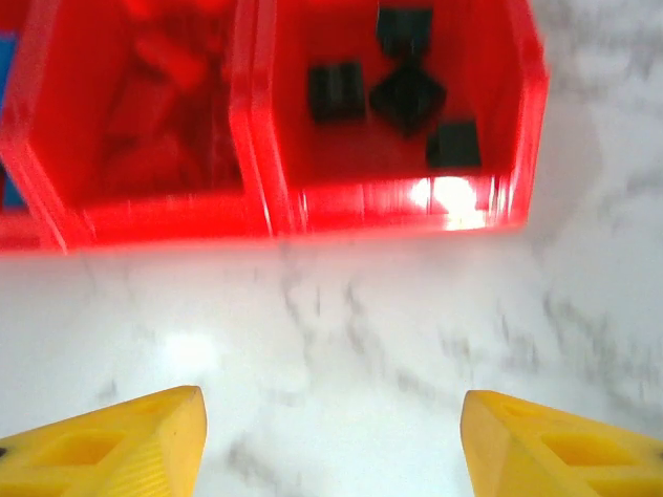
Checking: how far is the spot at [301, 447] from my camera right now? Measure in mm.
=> 209 millimetres
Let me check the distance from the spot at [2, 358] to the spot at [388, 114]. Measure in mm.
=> 280 millimetres
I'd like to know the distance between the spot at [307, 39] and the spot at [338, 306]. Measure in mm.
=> 169 millimetres
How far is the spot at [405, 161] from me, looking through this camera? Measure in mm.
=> 241 millimetres
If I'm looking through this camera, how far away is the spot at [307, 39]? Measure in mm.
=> 260 millimetres
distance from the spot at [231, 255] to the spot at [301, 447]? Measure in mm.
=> 114 millimetres
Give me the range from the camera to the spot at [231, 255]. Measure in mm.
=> 247 millimetres
